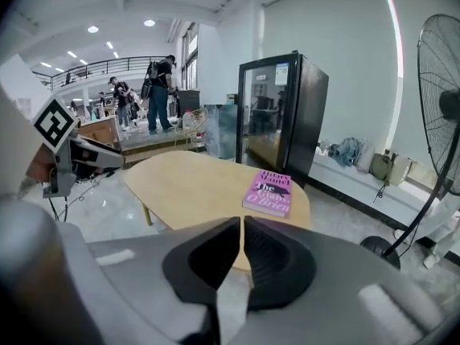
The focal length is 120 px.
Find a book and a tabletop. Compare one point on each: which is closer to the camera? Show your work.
Book: pixel (268, 192), depth ≈ 45.9 cm
Tabletop: pixel (186, 180), depth ≈ 55.7 cm
Compare the depths: 45.9 < 55.7
Closer to the camera: book
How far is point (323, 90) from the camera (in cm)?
62.6
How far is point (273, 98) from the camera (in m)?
0.581
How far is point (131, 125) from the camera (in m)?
2.809
